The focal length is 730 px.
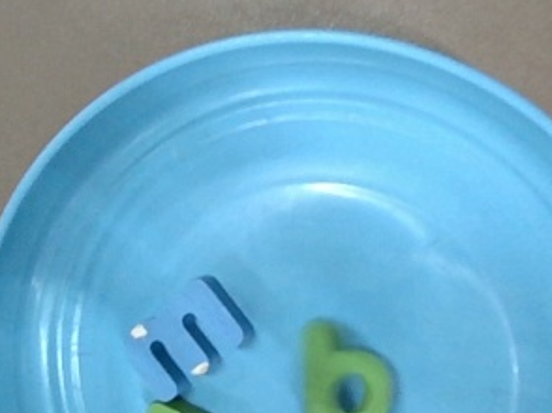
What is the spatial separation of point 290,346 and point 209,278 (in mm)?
31

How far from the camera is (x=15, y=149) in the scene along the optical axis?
23.8cm

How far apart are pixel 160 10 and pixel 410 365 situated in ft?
0.416

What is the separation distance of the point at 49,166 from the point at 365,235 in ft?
0.291

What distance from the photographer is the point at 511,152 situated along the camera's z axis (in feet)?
0.602

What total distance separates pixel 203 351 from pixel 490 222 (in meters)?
0.092

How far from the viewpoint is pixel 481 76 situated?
0.178 metres

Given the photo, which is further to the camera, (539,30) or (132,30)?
(132,30)

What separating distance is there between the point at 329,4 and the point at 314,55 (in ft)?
0.087

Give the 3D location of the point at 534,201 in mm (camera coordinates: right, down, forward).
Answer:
(67, -1, 185)

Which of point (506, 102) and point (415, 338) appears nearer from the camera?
point (506, 102)

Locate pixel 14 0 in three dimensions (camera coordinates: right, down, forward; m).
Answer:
(-0.078, -0.061, 0.234)

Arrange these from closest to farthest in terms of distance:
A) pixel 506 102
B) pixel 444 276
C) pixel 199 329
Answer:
1. pixel 506 102
2. pixel 444 276
3. pixel 199 329

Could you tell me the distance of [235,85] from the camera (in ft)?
0.656

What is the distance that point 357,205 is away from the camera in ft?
0.671

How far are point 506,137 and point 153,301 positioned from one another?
4.48 inches

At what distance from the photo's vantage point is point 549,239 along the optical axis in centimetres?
18.5

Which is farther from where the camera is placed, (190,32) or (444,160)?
(190,32)

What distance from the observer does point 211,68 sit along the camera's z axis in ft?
0.652

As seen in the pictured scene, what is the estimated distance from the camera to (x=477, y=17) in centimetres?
20.1

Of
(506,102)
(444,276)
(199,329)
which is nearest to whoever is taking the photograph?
(506,102)

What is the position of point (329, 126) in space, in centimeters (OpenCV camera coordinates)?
(1.5, -2.1, 19.9)

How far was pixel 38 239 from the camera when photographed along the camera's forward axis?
0.713 feet
